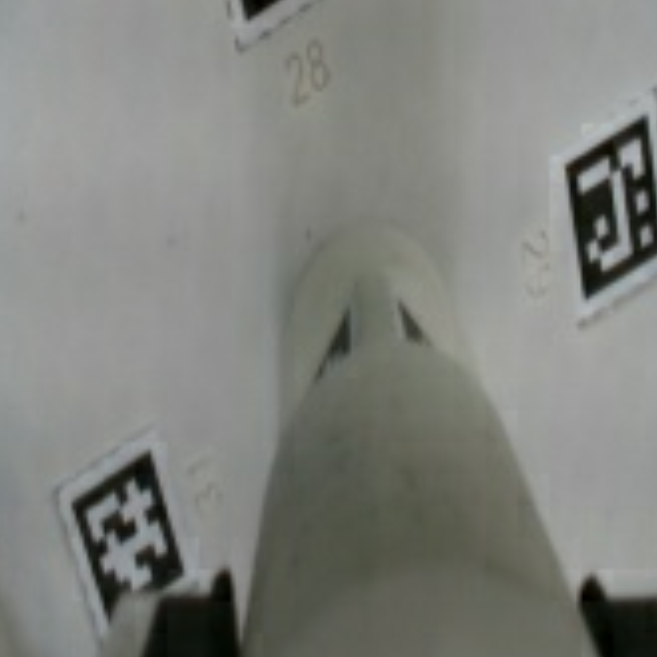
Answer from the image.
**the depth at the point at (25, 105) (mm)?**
about 135 millimeters

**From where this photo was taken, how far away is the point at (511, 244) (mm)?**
about 147 millimeters

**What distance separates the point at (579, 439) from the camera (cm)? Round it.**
about 16 centimeters

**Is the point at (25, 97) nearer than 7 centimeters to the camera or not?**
no

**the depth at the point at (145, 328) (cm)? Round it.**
about 15 centimeters

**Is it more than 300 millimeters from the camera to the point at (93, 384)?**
no

